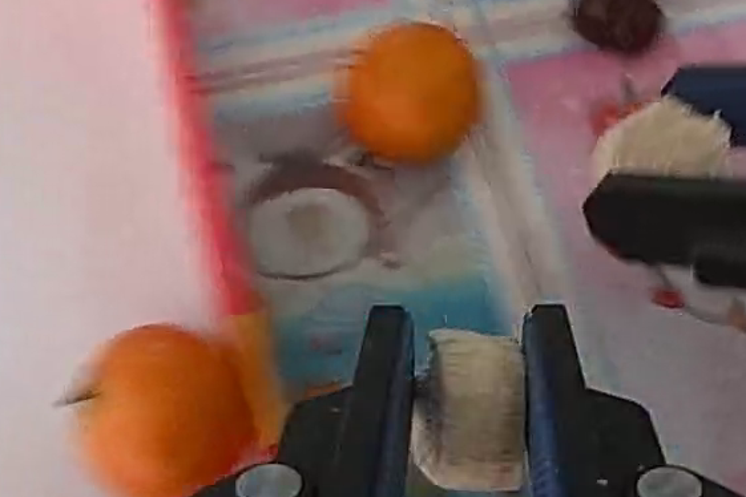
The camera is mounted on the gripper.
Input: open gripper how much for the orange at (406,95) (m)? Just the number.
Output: 0.030
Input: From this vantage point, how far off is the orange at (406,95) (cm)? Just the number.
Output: 17.6
